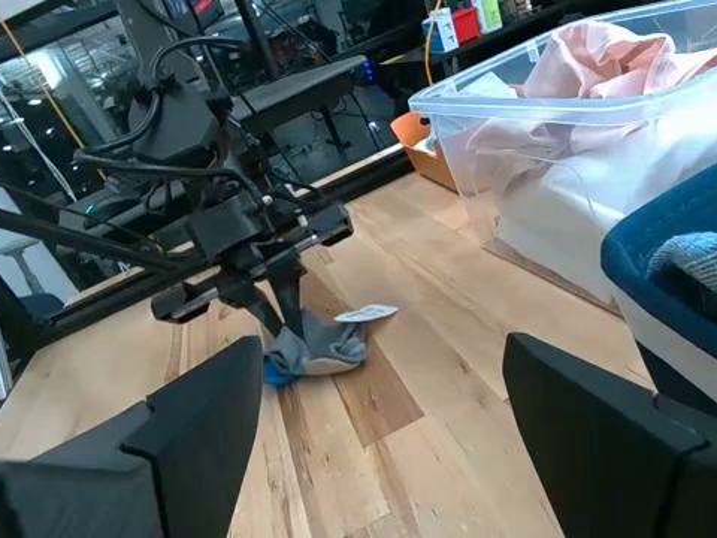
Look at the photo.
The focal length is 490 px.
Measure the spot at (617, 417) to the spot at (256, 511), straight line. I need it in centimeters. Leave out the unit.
26.8
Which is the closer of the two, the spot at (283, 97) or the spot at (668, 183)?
spot at (668, 183)
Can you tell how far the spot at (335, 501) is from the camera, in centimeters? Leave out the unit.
27.3
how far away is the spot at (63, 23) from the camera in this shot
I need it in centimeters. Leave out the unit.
307.2
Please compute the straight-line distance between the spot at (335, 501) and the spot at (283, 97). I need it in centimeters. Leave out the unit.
94.9
